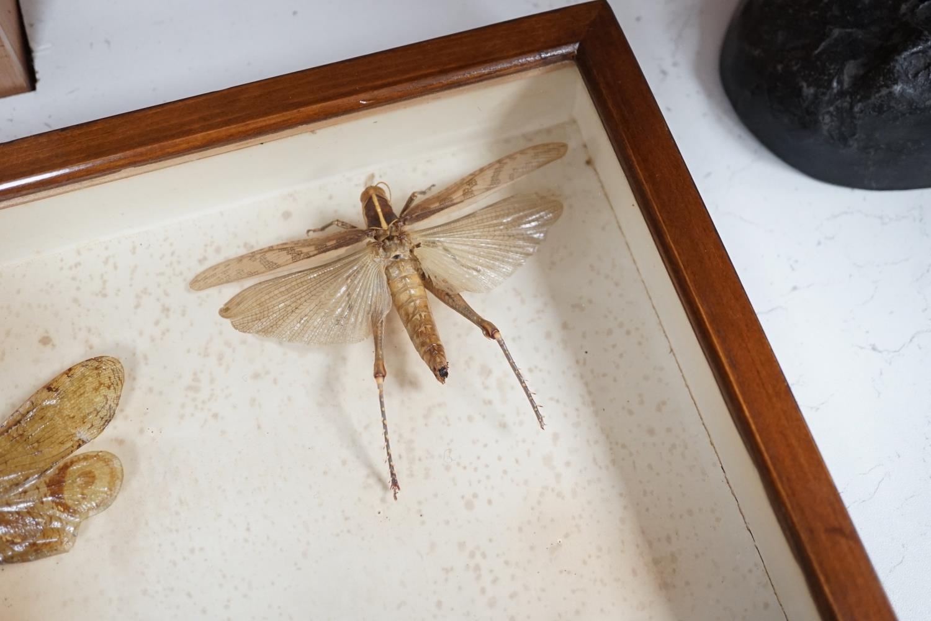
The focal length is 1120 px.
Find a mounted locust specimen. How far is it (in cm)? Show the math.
Position in the image: (398, 268)
Endpoints: (233, 324), (560, 212)
Apparent size = sqrt((560 - 233)^2 + (324 - 212)^2) = 346 px
Actual size: about 11.0 cm
Distance from the camera = focal length * actual size / apparent size = 1120 * 11.0 / 346 = 35.6 cm
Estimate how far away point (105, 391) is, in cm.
35.1
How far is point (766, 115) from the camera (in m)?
0.369
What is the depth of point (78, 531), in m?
0.340
